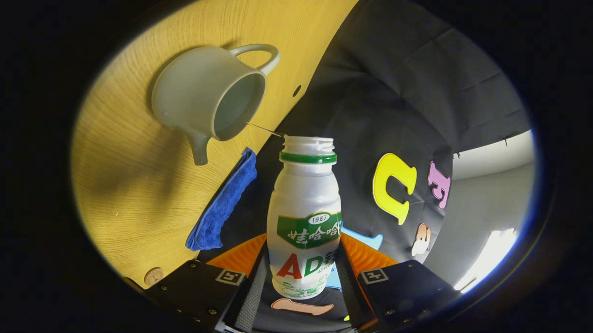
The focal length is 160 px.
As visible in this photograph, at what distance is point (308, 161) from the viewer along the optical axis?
0.089 m

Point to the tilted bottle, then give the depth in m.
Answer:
(304, 222), 0.085 m

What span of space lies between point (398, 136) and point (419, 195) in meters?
0.359

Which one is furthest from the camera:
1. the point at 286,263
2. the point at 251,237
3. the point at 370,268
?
the point at 251,237

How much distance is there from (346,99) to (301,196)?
1.880ft

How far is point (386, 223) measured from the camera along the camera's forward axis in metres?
0.510

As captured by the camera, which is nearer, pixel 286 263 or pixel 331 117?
pixel 286 263

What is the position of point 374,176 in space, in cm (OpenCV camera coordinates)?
(29.5, 4.3, 54.0)

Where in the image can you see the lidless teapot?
(203, 93)

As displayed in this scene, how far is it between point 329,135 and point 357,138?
111 mm

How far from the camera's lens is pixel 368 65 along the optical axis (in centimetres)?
48.0

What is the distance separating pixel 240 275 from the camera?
61mm

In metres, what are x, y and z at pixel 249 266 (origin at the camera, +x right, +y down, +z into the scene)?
(-0.032, 0.074, 0.078)

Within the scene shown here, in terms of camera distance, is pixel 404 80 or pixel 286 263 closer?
pixel 286 263

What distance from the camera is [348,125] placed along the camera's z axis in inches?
21.10

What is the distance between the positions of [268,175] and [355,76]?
0.558 metres

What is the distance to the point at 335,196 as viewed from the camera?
95 millimetres

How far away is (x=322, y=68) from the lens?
50.3cm

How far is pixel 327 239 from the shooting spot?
3.58 inches
